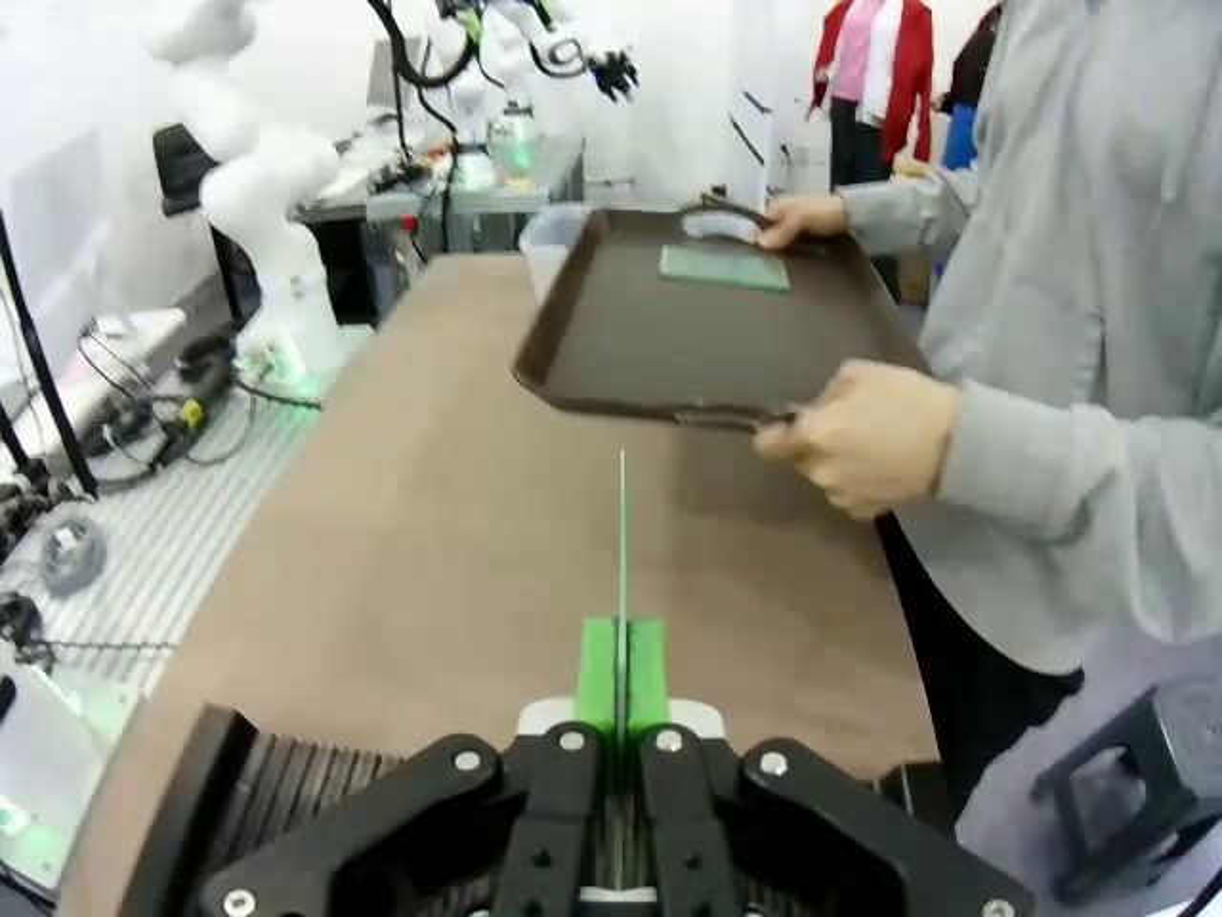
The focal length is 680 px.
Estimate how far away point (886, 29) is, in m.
2.001
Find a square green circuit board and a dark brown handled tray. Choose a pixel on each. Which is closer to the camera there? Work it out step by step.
Square green circuit board: at (724, 268), depth ≈ 61.7 cm
Dark brown handled tray: at (688, 365), depth ≈ 48.3 cm
Depths: 48.3 < 61.7
Answer: dark brown handled tray
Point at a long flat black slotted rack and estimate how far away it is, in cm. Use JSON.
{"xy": [289, 784], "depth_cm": 37.9}
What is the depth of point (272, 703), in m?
0.449
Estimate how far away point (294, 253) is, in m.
0.951
